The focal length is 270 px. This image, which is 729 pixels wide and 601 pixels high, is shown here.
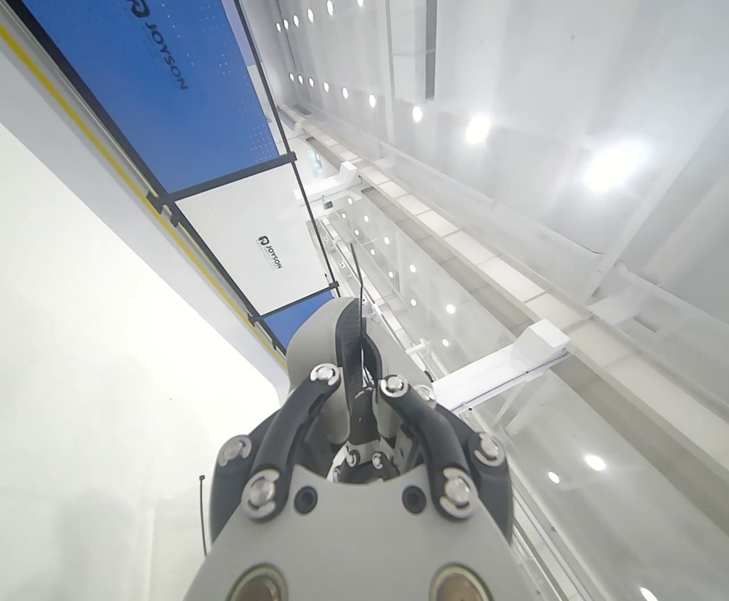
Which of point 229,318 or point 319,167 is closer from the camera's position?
point 229,318

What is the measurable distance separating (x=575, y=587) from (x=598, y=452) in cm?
245.5

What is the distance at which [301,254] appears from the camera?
2616mm

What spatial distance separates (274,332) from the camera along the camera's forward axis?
10.862ft

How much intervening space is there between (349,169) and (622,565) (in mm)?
8164

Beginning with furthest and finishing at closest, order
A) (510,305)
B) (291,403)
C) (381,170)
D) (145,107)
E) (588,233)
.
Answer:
(381,170)
(510,305)
(588,233)
(145,107)
(291,403)

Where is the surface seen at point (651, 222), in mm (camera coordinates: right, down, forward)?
(2583, -845, 2169)

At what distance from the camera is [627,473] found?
8.984ft

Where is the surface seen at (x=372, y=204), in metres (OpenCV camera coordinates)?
(0.329, -2.658, 6.122)

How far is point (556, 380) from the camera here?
326.9cm

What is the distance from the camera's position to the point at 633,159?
6.866 ft

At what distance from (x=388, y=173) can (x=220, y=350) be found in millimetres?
5802

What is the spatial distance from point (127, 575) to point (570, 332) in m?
3.509

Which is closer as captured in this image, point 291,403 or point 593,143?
point 291,403

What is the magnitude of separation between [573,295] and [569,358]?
780mm

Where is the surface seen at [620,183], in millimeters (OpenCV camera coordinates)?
(2389, -1227, 2266)

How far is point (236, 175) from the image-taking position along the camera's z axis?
6.399 feet

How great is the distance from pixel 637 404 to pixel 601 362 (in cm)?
45.0

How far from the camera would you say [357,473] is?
184 millimetres

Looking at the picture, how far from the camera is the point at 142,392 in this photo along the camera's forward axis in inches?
12.21

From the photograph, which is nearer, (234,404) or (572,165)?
(234,404)

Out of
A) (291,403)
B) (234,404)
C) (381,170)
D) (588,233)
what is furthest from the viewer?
(381,170)

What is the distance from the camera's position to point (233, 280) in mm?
2568
